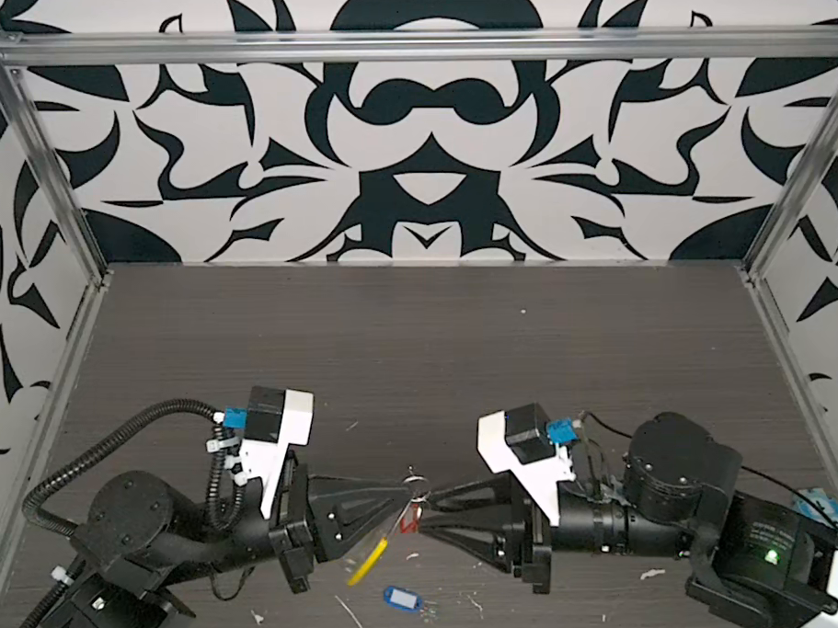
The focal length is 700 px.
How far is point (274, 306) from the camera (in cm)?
121.1
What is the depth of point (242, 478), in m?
0.508
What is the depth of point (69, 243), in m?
1.186
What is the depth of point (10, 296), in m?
1.017
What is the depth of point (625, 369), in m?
1.124
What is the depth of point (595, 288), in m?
1.226
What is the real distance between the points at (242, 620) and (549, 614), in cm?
37.6
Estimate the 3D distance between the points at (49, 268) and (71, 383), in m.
0.189
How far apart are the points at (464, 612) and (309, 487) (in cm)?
43.3
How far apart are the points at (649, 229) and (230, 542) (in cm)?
96.2
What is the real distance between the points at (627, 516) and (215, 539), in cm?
30.4
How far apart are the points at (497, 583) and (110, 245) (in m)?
0.875
